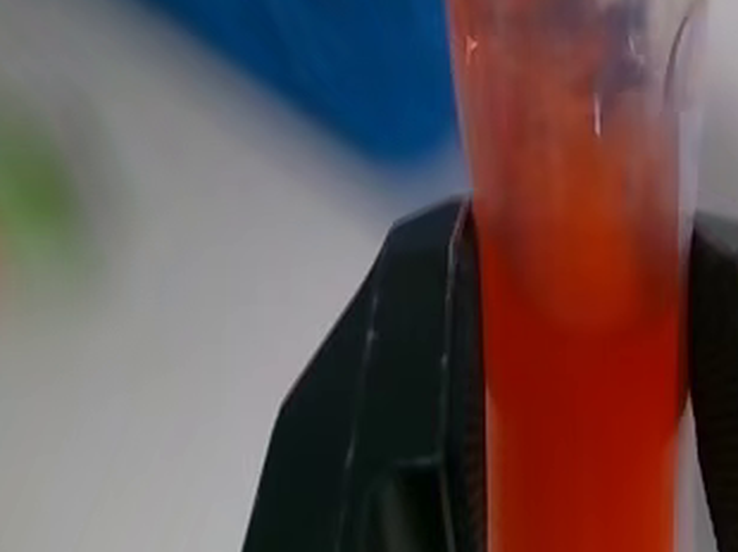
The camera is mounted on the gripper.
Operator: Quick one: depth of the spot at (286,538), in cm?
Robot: 6.4
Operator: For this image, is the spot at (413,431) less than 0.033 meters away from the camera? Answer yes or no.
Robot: No
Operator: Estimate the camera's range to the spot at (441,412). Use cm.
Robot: 6.8
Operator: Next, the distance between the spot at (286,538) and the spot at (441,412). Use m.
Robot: 0.013
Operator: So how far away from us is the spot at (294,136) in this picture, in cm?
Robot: 25.6
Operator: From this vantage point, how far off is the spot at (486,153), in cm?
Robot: 9.2
